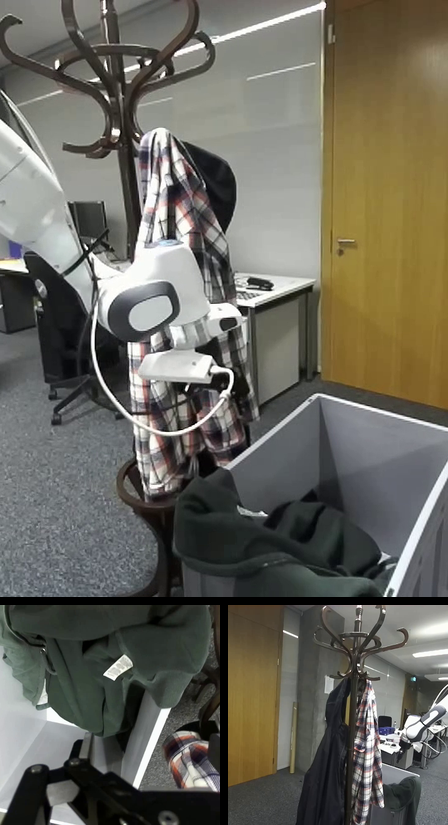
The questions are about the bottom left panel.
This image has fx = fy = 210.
Checking: how far is the plaid sleeve at pixel 192,757 from my camera right now?
~38.0 centimeters
In the actual world, the spot at 134,707 is how far from the plaid sleeve at pixel 192,757?
~26.8 centimeters
Could you estimate how far the spot at 134,707 is from the camera?
~61.7 centimeters
Work out how far the dark green sweatshirt at pixel 88,684 is from the spot at 9,734.
~28.2 centimeters
